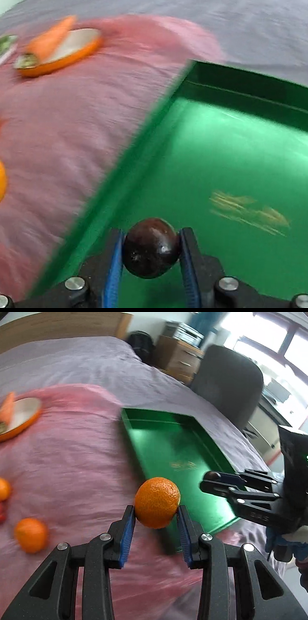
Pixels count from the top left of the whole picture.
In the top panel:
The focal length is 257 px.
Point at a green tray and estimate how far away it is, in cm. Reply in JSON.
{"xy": [304, 156], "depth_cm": 21.1}
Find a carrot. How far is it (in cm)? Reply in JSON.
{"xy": [52, 46], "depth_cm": 40.5}
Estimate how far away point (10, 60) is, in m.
0.469
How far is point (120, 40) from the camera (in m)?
0.397
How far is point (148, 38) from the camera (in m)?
0.358
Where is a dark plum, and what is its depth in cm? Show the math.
Pixel: (151, 253)
Edge pixels: (128, 230), (171, 267)
Size in pixels = √((171 - 128)² + (267 - 230)²) = 57 px
Physical size ≈ 2.5 cm
Distance from the camera = focal length × physical size / size in pixels = 257 × 2.5 / 57 = 11.3 cm
